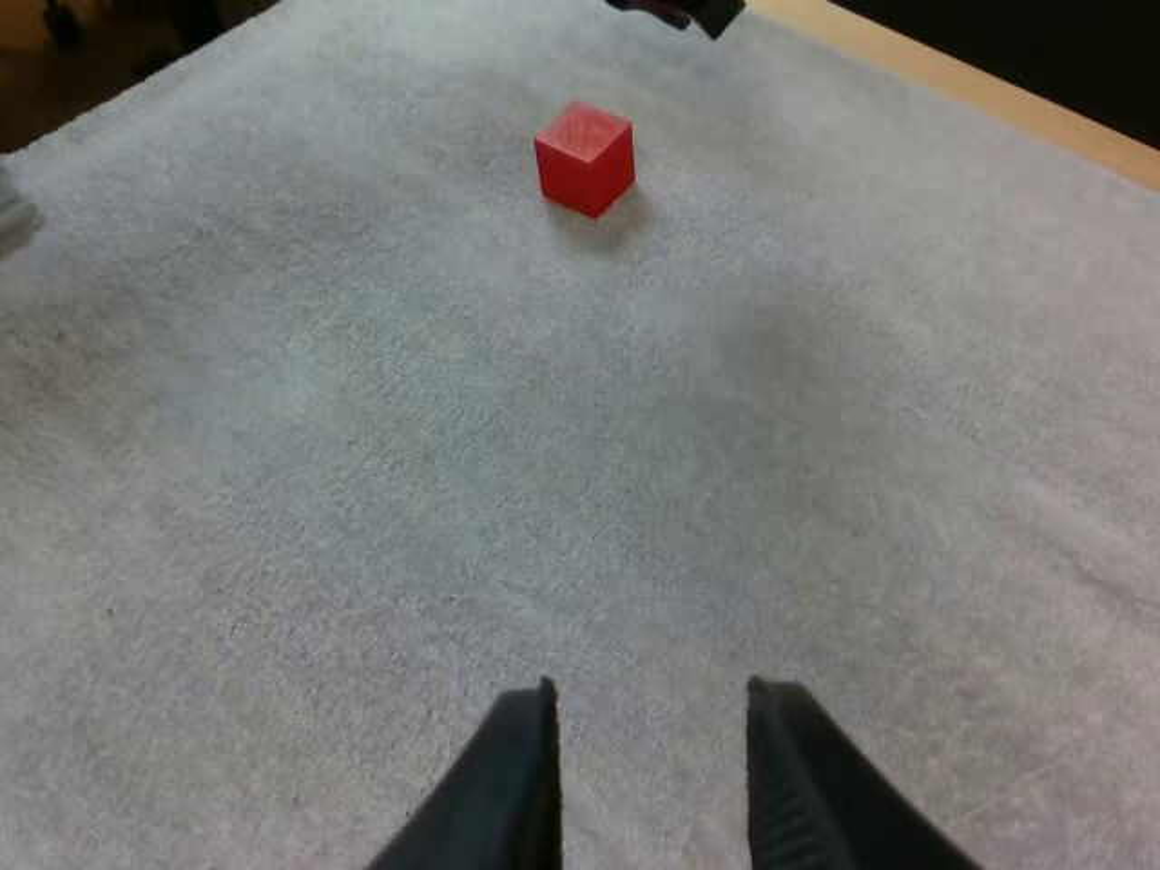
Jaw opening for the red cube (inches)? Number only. 2.4
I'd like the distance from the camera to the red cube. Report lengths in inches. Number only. 23.0
